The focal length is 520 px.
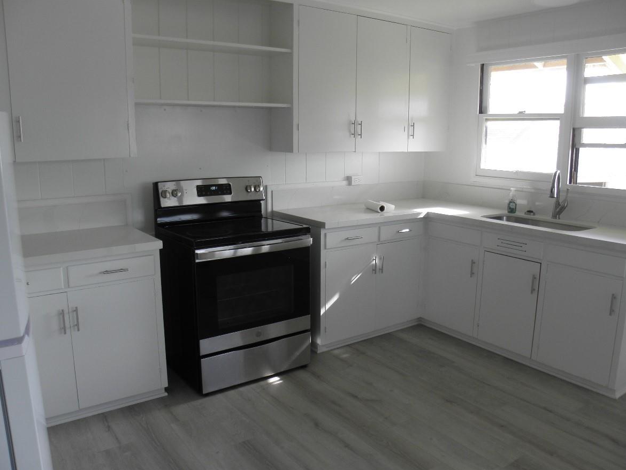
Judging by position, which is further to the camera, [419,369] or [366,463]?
[419,369]

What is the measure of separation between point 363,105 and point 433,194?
120 centimetres

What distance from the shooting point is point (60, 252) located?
244cm

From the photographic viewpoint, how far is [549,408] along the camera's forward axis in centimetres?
278

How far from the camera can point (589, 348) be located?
291cm

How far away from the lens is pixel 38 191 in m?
2.82

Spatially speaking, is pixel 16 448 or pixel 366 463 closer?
pixel 16 448

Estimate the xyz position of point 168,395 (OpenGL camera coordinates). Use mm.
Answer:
(-792, -876, -2885)

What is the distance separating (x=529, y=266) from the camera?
3.15 meters

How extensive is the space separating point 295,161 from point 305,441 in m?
1.94

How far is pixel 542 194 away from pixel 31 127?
3.17m

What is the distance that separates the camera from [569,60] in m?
3.42

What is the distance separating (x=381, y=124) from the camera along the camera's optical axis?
377cm

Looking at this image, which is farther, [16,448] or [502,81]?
[502,81]

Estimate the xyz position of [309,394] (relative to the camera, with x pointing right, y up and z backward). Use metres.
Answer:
(-0.02, -0.88, -2.91)

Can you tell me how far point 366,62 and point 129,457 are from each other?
9.11ft

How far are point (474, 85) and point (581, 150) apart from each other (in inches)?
38.0

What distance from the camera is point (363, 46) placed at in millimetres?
3558

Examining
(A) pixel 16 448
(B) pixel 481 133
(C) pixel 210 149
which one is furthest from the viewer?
(B) pixel 481 133

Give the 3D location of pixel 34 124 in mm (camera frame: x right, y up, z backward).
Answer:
(-1345, 534, -2532)

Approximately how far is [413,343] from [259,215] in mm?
1376

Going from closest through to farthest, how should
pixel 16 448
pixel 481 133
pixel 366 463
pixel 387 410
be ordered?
pixel 16 448 < pixel 366 463 < pixel 387 410 < pixel 481 133

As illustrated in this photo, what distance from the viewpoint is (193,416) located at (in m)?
2.68
